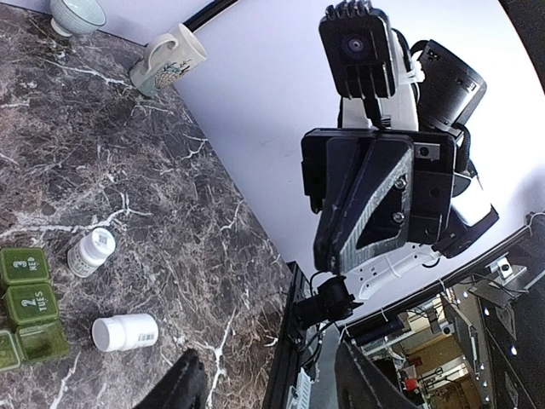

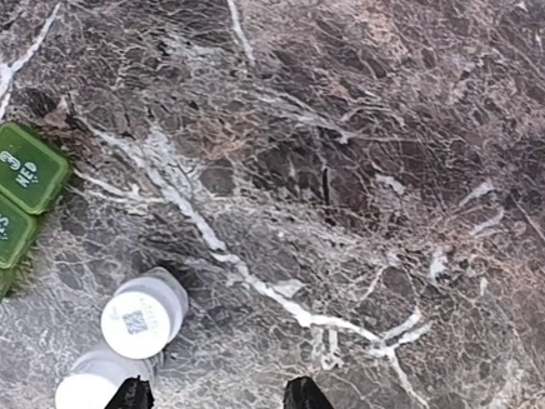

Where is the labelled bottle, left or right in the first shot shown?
Left

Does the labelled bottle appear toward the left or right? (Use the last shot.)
Left

